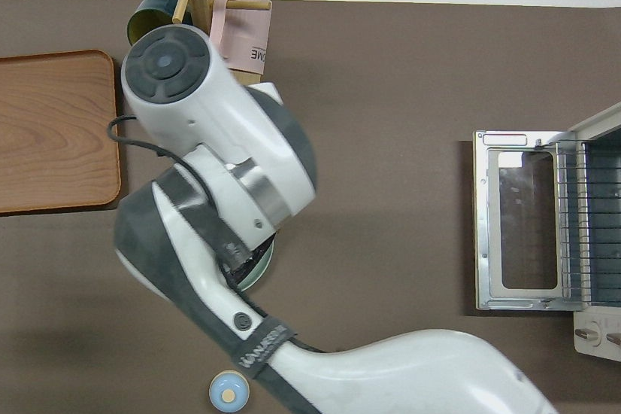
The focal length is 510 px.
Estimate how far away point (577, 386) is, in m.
0.84
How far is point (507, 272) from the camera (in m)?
0.83
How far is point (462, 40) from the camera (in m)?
0.88
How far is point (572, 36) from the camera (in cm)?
88.5
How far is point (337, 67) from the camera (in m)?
0.88
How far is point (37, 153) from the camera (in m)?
0.85
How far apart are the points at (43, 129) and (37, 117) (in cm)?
2.3
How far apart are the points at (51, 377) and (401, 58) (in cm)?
79.5
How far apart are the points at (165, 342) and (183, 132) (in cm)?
51.2
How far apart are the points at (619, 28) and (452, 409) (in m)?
0.88
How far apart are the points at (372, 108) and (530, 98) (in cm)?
27.2
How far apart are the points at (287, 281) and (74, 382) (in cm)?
38.3
